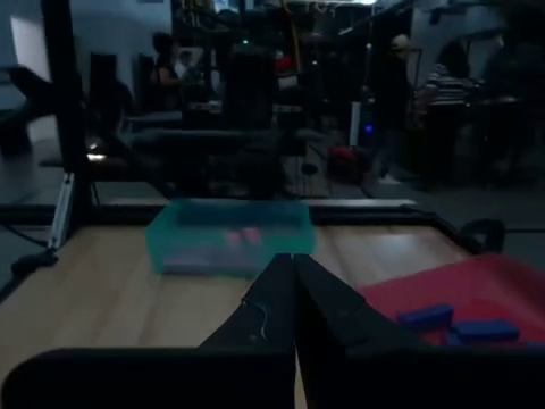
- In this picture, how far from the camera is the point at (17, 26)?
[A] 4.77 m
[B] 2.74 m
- [A]
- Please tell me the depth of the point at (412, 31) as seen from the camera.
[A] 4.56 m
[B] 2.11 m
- [A]
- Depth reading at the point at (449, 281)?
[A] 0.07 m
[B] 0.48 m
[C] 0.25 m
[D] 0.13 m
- [B]
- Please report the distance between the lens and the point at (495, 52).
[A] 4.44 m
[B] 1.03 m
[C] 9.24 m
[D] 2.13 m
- [A]
